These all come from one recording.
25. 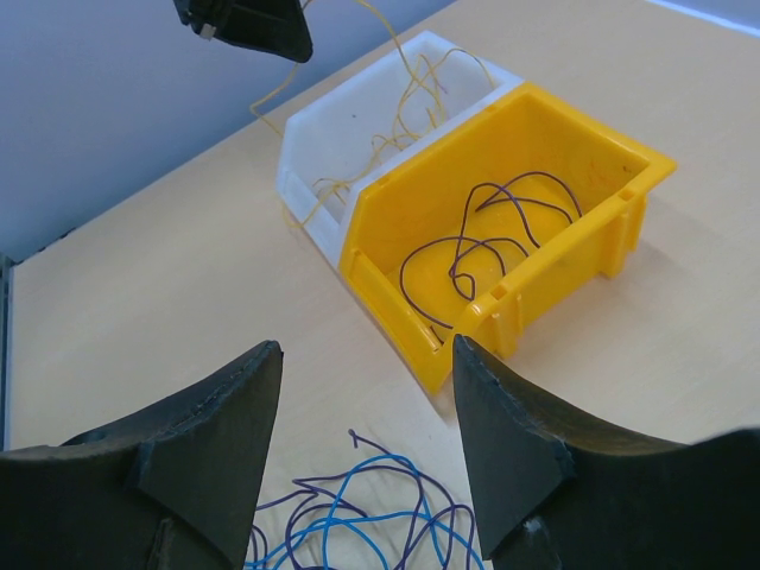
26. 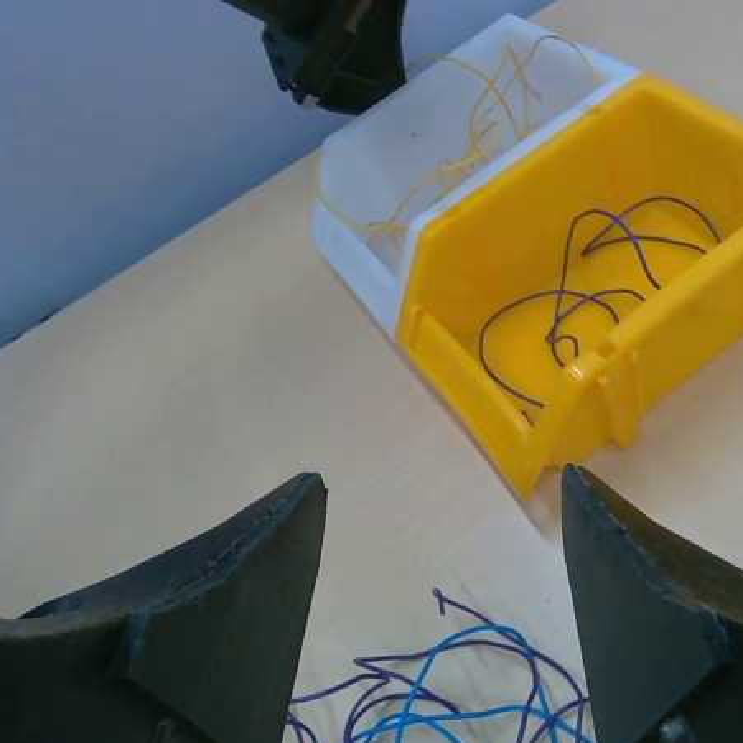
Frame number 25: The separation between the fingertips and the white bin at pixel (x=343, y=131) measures 0.287 m.
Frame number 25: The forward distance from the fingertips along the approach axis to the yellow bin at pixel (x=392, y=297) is 0.103 m.
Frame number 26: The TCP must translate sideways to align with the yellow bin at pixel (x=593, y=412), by 0.060 m to the right.
